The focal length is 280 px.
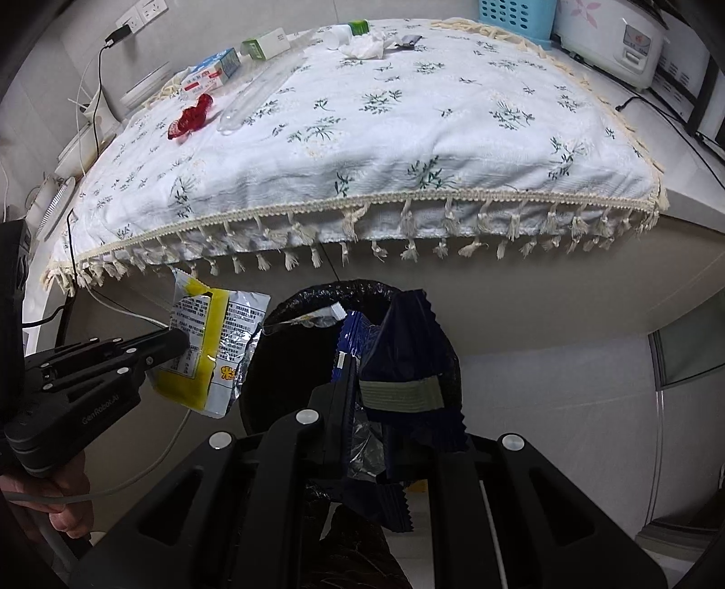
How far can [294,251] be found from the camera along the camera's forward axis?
0.269m

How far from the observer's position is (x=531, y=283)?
0.363 meters

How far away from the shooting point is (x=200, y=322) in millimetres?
171

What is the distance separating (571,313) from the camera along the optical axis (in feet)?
1.603

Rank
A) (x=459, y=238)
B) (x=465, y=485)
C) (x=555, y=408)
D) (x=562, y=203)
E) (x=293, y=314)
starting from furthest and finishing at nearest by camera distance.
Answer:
(x=555, y=408) → (x=293, y=314) → (x=459, y=238) → (x=562, y=203) → (x=465, y=485)

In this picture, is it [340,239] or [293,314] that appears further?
[293,314]

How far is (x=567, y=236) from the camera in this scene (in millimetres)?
212

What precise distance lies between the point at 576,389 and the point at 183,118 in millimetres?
1247

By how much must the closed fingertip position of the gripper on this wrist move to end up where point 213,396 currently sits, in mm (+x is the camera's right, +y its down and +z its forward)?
(-109, 33, 32)

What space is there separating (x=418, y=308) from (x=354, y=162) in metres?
0.137

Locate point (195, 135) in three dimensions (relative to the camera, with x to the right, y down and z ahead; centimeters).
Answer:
(-19.6, -18.1, 23.1)

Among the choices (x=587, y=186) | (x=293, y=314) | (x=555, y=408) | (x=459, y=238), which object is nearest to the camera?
(x=587, y=186)

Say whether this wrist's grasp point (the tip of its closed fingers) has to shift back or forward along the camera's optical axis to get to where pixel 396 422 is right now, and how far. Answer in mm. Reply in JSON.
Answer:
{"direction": "back", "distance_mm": 60}

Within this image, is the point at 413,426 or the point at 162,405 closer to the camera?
the point at 413,426

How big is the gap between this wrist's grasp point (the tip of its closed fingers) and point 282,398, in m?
0.256

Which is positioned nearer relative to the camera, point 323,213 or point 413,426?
point 413,426

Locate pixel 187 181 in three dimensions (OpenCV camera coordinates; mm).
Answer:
(-151, -95, 182)

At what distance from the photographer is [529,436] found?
750 millimetres

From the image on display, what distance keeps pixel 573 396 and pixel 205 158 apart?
1162 millimetres

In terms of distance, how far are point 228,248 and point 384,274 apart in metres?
0.191

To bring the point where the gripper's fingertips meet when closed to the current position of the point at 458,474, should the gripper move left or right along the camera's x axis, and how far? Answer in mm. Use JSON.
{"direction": "right", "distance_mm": 20}

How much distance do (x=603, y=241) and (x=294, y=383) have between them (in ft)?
1.386

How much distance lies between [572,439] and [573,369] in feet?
0.868

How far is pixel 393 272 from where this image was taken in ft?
1.138

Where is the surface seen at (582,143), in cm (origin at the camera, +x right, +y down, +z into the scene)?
(16.9, -12.0, 14.8)

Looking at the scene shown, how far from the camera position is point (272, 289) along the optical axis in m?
0.401

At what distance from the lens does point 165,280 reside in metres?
0.375
